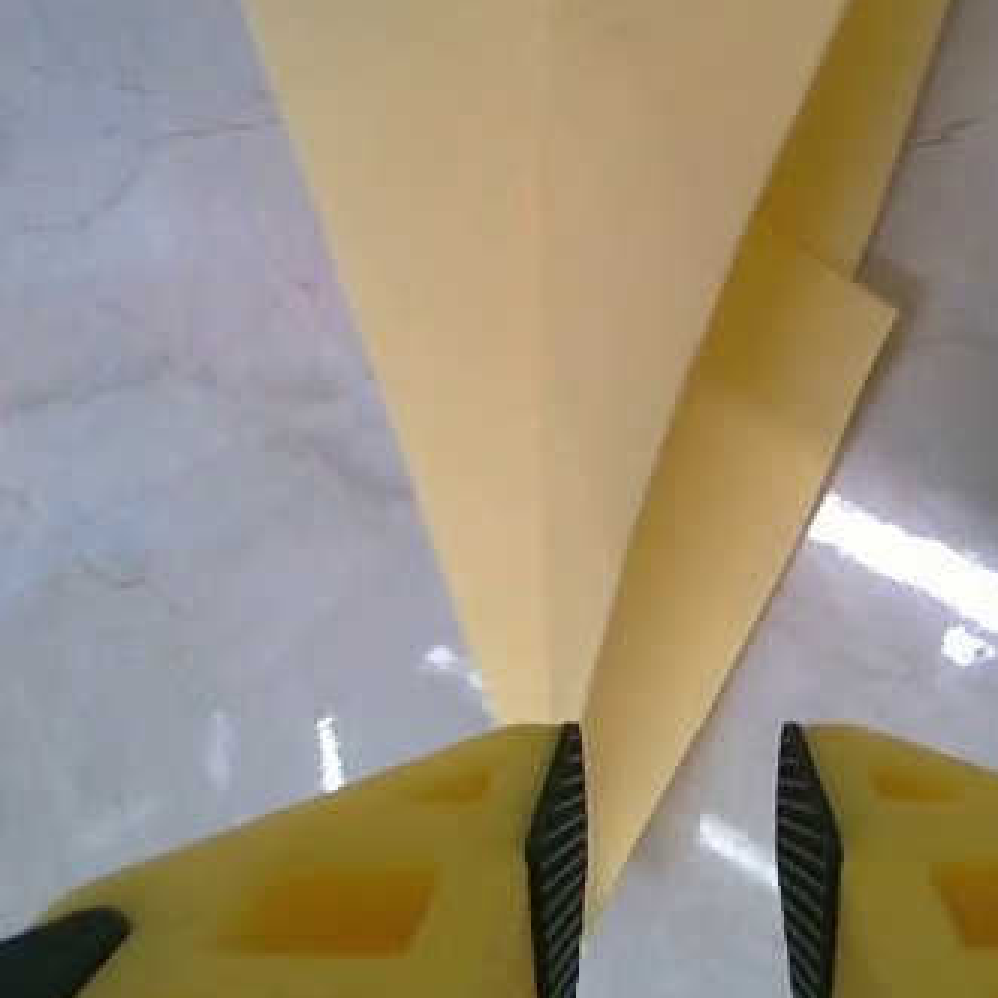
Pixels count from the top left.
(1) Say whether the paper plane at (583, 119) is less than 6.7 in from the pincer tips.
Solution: Yes.
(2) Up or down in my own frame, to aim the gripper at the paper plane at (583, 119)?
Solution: Up.
